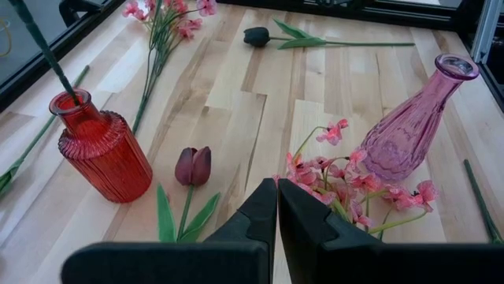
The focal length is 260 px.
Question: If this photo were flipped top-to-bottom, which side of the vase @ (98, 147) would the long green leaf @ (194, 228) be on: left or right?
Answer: right

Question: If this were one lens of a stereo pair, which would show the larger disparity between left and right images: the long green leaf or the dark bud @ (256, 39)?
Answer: the long green leaf

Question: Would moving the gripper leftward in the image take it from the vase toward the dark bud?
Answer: no

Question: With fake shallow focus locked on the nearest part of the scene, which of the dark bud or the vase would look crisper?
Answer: the vase

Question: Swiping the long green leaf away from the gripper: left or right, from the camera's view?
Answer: left

